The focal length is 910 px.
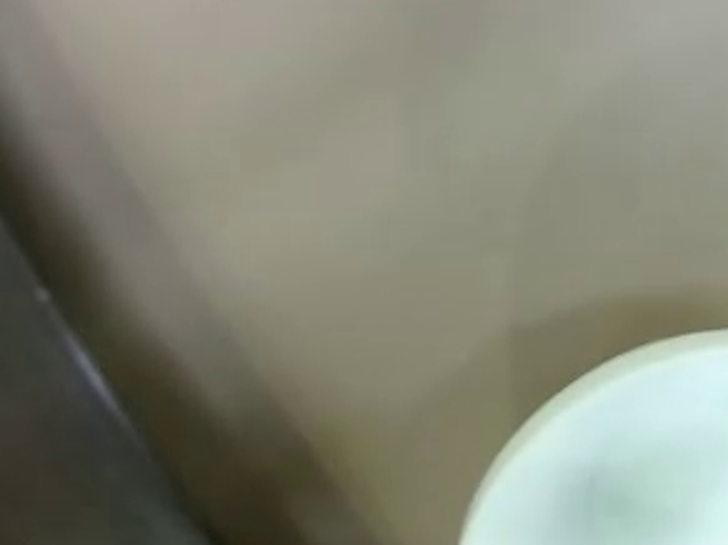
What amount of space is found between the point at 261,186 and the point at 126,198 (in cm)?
3.3

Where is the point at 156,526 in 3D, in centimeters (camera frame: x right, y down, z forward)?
(-5.5, 6.5, 22.6)

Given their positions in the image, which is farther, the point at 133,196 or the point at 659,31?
the point at 133,196

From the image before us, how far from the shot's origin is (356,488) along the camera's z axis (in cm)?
21.9

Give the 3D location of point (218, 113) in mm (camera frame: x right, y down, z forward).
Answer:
(-33, -35, 201)

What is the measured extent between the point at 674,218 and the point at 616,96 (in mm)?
30

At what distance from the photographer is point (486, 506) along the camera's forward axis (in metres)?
0.160

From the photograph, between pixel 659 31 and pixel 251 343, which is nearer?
pixel 659 31

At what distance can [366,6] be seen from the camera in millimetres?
191

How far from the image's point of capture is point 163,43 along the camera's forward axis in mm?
198

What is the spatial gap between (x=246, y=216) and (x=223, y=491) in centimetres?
7.0

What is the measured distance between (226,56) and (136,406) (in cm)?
8.8

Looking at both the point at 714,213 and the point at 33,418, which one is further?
the point at 33,418

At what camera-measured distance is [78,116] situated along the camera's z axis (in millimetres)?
205

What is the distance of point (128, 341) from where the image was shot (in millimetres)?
217

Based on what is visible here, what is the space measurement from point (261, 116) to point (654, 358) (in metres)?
0.100

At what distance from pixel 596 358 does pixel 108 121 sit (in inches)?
4.95

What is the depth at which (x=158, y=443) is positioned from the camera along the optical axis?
0.223 meters

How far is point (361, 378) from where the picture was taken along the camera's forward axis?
0.694 feet

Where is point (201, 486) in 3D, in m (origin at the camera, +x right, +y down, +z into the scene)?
(-0.042, 0.054, 0.225)

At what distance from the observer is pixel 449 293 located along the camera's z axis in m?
0.204
